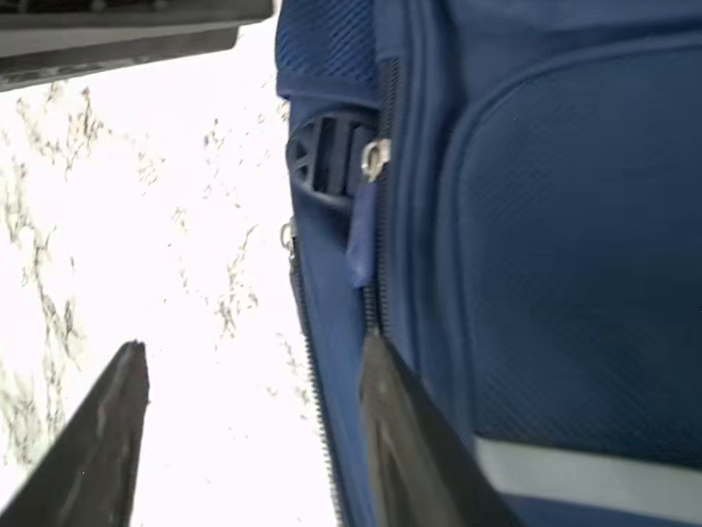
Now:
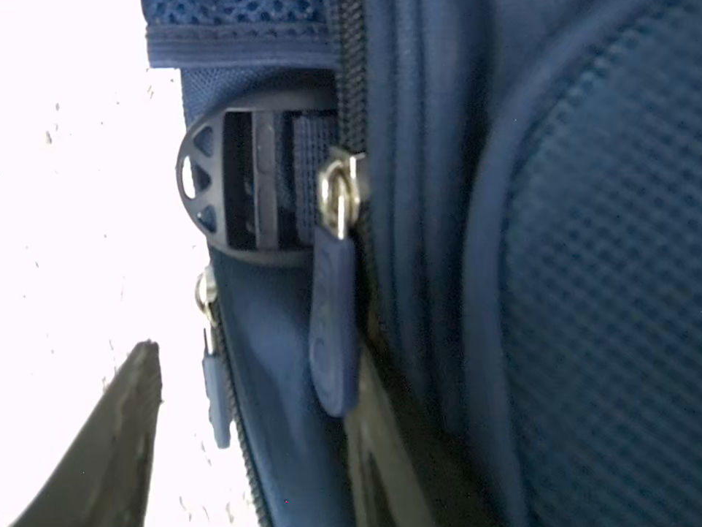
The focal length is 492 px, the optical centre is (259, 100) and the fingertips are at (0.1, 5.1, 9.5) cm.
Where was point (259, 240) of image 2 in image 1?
[330, 187]
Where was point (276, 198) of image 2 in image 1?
[341, 165]
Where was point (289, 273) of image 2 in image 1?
[341, 211]
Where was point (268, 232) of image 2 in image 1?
[335, 183]
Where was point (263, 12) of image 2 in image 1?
[344, 72]
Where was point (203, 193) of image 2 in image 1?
[301, 159]
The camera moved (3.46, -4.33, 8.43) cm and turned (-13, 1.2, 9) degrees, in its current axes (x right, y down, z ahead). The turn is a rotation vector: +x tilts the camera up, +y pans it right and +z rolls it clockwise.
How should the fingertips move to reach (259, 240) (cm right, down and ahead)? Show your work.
Match in image 1: (330, 187)
Lens distortion: small
With the camera's turn undone = (330, 187) rotated by (13, -1.2, -9) degrees = (323, 64)
Disparity in y = 64 - 240 = -176 px
Pixels from centre = 64 - 100 = -36 px
Depth = (focal length * move down - pixels from centre * move ahead) / disparity = (492 * (-4.33) - (-36) * 8.43) / (-176) = (-2130.36 - (-303.48)) / (-176) = -1826.88 / (-176) = 10.4 cm
Right of the camera ≈ 0.0 cm
Down from the camera ≈ 2.8 cm
Offset = (right, down, depth) - fingertips = (0.0, 2.8, 10.4) - (0.1, 5.1, 9.5) = (-0.1, -2.3, 0.9) cm
Between the fingers? no
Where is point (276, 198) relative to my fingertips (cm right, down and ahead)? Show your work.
Match in image 1: (341, 165)
Lens distortion: small
With the camera's turn undone = (341, 165) rotated by (13, -1.2, -9) degrees = (331, 40)
Disparity in y = 40 - 198 = -158 px
Pixels from centre = 40 - 100 = -60 px
Depth = (focal length * move down - pixels from centre * move ahead) / disparity = (492 * (-4.33) - (-60) * 8.43) / (-158) = (-2130.36 - (-505.8)) / (-158) = -1624.56 / (-158) = 10.3 cm
Right of the camera ≈ 0.4 cm
Down from the camera ≈ 1.9 cm
Offset = (right, down, depth) - fingertips = (0.4, 1.9, 10.3) - (0.1, 5.1, 9.5) = (0.3, -3.2, 0.8) cm
Between the fingers? no
